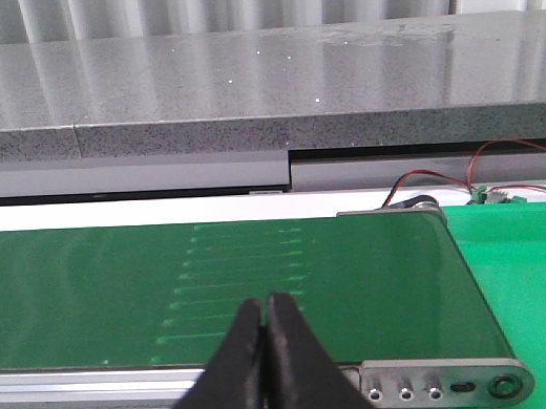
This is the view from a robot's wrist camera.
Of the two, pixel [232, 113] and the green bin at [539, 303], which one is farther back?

Pixel [232, 113]

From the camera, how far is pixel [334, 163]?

580 mm

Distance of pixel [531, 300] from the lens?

390 mm

